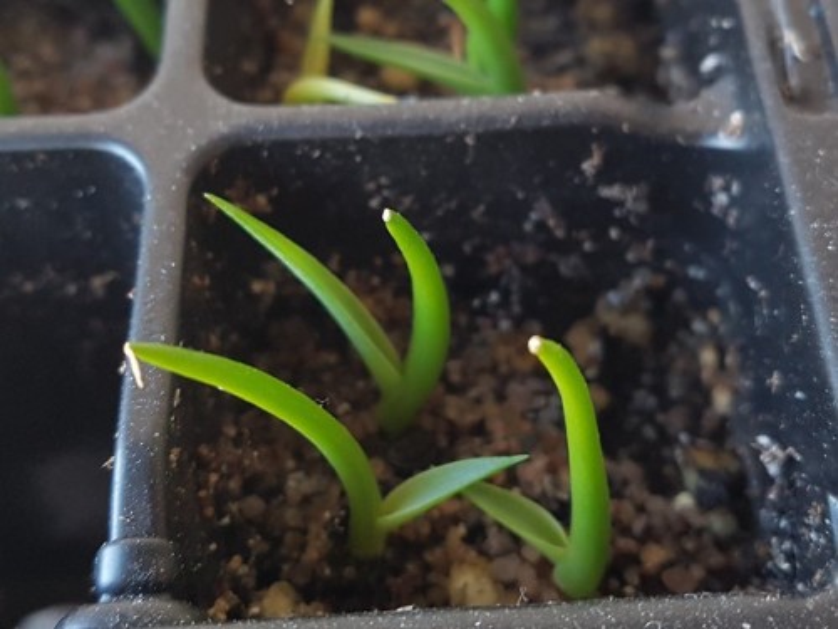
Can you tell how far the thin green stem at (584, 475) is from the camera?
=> about 12.5cm
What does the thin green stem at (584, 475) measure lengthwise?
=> about 1.7cm
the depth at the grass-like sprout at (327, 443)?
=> about 12.7cm
